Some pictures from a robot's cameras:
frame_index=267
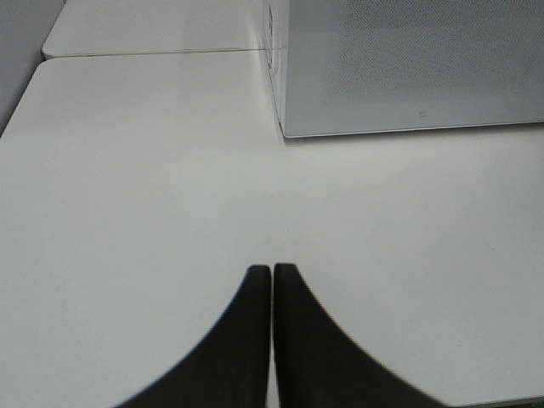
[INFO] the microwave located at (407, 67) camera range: 47.0 cm
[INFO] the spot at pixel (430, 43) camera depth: 45.1 cm
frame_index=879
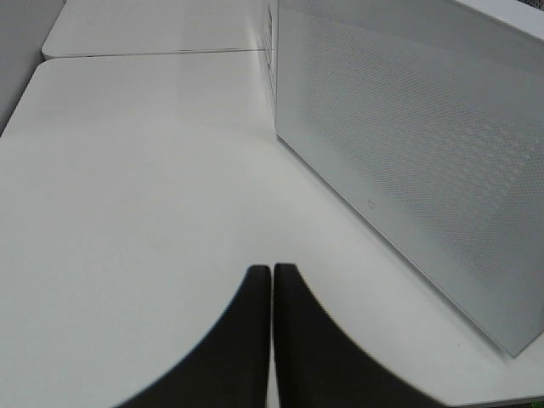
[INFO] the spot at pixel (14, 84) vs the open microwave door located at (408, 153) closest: The open microwave door located at (408, 153)
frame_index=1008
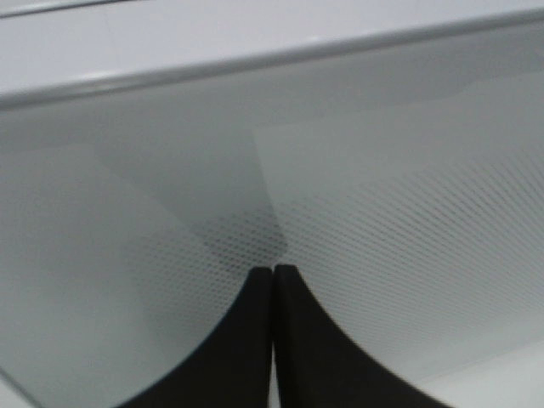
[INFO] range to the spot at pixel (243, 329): 8.2 cm
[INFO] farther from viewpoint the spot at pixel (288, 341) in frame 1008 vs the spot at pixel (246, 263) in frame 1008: The spot at pixel (246, 263) in frame 1008
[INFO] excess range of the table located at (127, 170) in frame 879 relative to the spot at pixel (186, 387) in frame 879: 44.5 cm
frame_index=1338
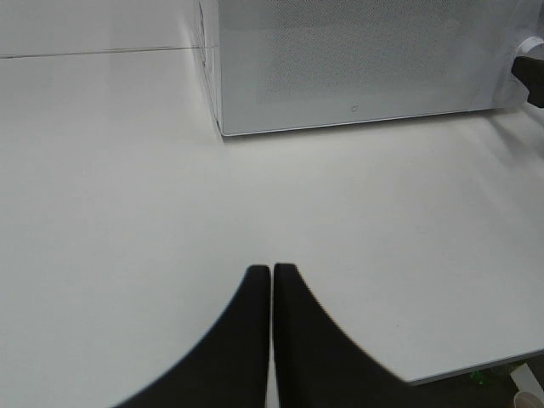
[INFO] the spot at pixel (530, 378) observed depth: 43.4 cm
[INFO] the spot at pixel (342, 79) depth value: 50.4 cm
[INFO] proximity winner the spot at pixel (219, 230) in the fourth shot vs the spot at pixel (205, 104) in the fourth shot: The spot at pixel (219, 230) in the fourth shot
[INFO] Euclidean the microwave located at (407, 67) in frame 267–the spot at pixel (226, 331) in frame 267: 45.0 cm
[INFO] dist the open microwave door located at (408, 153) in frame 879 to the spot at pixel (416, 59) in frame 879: 7.9 cm
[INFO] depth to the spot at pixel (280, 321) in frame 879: 9.0 cm
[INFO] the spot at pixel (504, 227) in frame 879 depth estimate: 29.8 cm
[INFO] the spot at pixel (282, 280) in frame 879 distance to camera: 10.6 cm
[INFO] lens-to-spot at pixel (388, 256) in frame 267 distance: 42.6 cm
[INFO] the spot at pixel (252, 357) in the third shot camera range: 7.2 cm
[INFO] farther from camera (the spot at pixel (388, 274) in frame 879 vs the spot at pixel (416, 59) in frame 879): The spot at pixel (388, 274) in frame 879
